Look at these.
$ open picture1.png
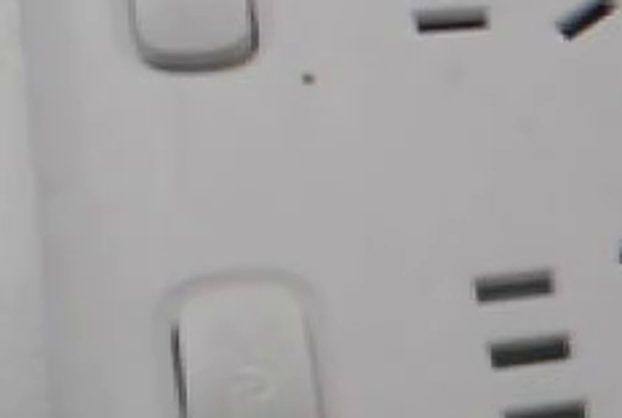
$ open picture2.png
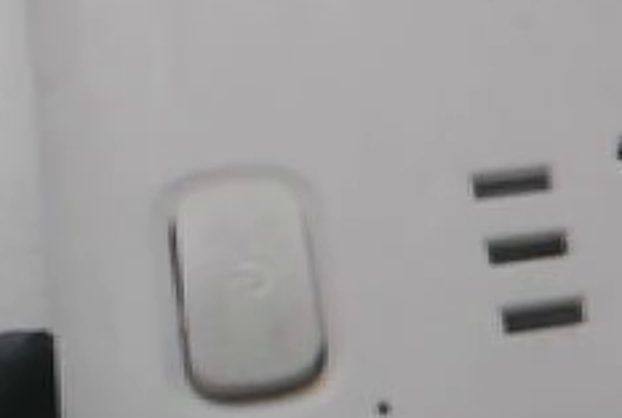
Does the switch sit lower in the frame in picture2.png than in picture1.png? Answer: No
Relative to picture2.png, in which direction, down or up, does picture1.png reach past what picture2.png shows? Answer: Up
